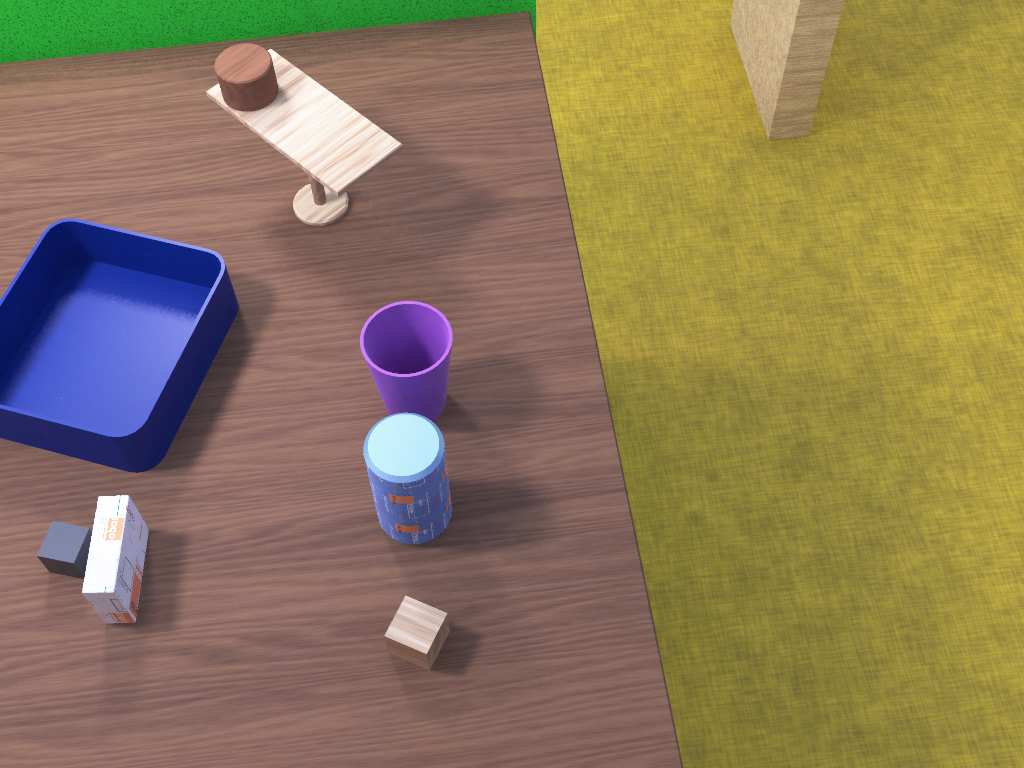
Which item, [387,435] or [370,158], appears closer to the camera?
[387,435]

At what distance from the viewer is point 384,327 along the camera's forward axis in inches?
44.01

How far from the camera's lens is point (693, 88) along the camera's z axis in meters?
2.494

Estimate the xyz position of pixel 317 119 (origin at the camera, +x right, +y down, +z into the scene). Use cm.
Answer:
(-18.7, -25.5, 119.4)

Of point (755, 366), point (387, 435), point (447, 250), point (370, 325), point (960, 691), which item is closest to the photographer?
point (387, 435)

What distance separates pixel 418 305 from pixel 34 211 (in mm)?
478

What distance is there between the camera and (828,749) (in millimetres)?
1774

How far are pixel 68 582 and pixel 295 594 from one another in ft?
0.653

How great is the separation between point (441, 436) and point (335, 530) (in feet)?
0.519

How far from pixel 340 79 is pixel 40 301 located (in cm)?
42.0

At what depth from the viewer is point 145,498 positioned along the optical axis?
1120mm

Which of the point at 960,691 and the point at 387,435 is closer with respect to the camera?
the point at 387,435

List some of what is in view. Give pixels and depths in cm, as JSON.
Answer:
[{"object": "block", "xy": [417, 633], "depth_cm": 100.7}, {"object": "cylinder", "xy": [246, 77], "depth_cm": 117.0}]

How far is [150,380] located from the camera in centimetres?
118.6

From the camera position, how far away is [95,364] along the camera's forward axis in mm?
1196

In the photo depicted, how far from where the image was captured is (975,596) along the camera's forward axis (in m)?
1.898

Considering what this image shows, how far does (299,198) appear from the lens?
130.1 cm

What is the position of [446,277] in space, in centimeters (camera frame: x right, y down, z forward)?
(-6.6, -10.8, 125.2)
